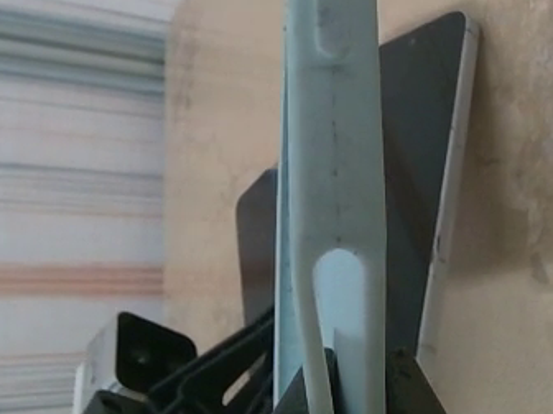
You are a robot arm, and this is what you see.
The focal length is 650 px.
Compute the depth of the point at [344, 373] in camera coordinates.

approximately 7.4 centimeters

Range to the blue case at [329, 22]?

approximately 6.9 centimeters

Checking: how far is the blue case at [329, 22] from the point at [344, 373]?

approximately 3.9 centimeters

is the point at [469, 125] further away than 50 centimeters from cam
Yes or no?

no

